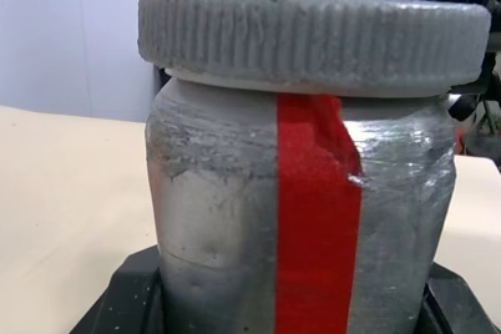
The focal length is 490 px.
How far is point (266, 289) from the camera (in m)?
0.063
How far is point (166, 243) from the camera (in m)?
0.071
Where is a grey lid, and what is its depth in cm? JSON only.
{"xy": [246, 39], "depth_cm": 5.8}
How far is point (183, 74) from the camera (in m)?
0.063
